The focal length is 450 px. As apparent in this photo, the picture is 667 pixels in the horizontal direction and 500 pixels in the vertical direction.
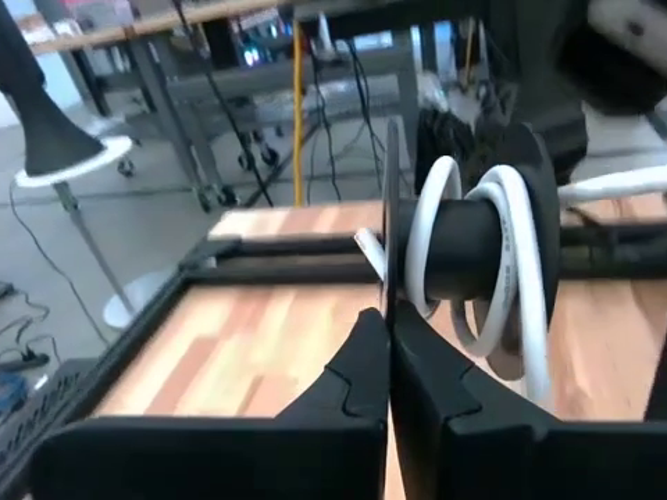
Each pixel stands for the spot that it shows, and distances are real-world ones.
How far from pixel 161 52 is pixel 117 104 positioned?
54.36 inches

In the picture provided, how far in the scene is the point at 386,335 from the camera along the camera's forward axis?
0.087 metres

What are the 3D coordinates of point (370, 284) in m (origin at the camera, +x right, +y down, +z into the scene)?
(0.039, 0.036, 0.470)

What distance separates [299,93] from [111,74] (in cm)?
291.2

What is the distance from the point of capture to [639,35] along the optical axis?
4.90 inches

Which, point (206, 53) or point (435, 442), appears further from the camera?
point (206, 53)

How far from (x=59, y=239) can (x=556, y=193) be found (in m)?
3.063

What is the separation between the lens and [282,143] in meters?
3.063

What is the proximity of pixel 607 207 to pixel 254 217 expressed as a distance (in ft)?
1.484

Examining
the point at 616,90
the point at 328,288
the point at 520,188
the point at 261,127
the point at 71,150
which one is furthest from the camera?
the point at 261,127

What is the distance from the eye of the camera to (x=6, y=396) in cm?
157.8

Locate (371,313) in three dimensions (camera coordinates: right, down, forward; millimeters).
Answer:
(9, 14, 102)

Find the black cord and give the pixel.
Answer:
(363, 100)

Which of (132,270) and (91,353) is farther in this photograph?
(132,270)

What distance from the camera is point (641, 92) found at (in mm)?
140

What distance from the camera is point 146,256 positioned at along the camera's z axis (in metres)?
2.243

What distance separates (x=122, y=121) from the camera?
10.107 feet

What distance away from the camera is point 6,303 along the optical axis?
2164 mm

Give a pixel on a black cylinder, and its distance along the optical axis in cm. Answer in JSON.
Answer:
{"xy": [463, 228], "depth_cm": 11.2}
